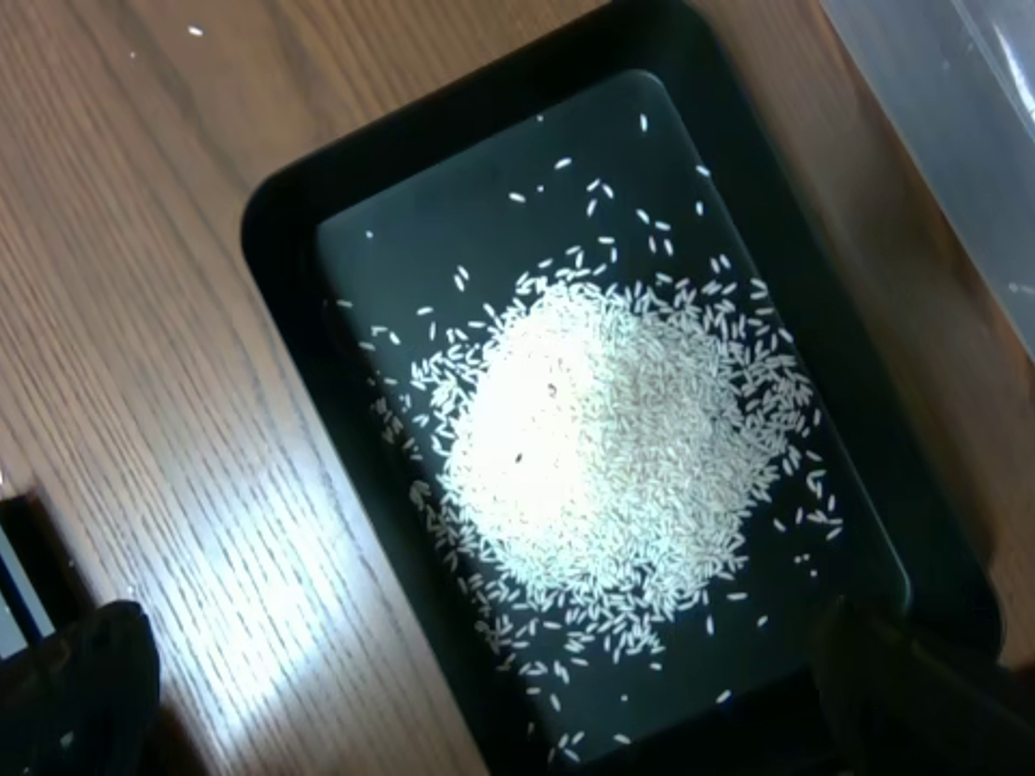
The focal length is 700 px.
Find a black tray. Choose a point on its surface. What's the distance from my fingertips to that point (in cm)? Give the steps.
Where the fingertips would meet: pixel (473, 637), depth ~ 9.5 cm
Black tray: pixel (384, 212), depth ~ 28.7 cm
Forward = object depth - fingertip depth = 28.7 - 9.5 = 19.2 cm
Right of the fingertips ~ -3.8 cm
Down from the fingertips ~ -10.6 cm
Distance = sqrt(forward**2 + right**2 + down**2) = sqrt(19.2**2 + (-3.8)**2 + (-10.6)**2) = 22.3 cm
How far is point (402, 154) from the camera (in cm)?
27.6
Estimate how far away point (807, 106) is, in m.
0.280
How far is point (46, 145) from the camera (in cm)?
30.0
